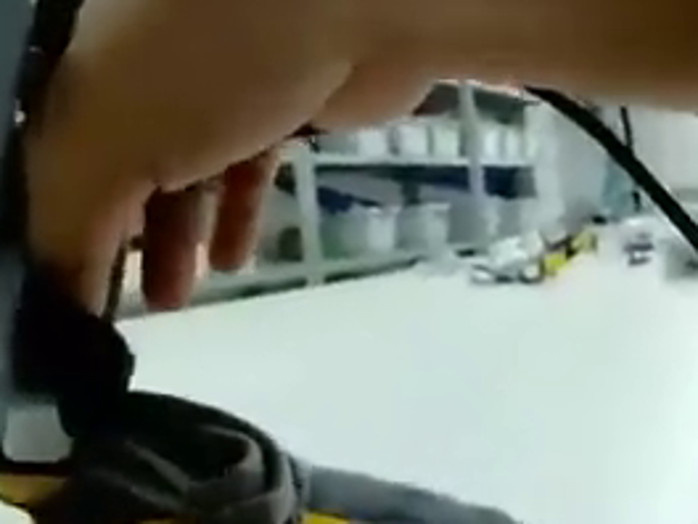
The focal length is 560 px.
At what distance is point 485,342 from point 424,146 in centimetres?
355.0

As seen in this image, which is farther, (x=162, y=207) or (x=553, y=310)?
(x=553, y=310)

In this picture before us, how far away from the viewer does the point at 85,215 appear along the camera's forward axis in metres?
0.107

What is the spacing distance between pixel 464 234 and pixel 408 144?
1033 millimetres

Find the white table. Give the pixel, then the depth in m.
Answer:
(625,430), 0.358 m

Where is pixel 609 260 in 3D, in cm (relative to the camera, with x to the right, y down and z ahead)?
(71.1, -0.5, 140.4)

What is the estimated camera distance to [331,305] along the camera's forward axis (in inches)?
43.22

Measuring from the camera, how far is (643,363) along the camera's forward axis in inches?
19.83

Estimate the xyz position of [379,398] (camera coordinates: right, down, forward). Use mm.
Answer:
(30, 122, 497)

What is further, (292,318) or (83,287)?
(292,318)

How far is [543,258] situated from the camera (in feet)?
3.999

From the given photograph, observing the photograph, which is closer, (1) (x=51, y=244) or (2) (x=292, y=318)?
(1) (x=51, y=244)

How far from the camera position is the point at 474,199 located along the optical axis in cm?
452.3

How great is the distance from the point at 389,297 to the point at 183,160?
104.0cm

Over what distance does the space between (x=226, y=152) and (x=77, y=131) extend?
3.0cm

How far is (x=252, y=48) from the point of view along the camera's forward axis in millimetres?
95

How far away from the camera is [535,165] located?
5.252m

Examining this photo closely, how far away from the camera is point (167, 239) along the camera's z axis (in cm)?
16.9
